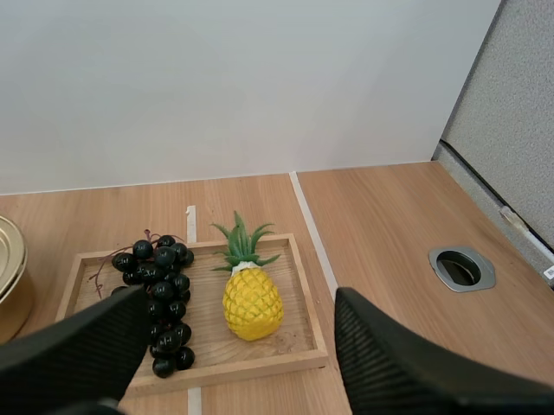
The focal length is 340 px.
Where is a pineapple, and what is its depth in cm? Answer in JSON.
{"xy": [253, 303], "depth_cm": 30.9}
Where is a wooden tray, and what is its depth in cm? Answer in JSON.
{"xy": [226, 358], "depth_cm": 32.8}
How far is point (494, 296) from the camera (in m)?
0.40
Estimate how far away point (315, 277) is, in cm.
41.0
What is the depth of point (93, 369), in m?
0.08
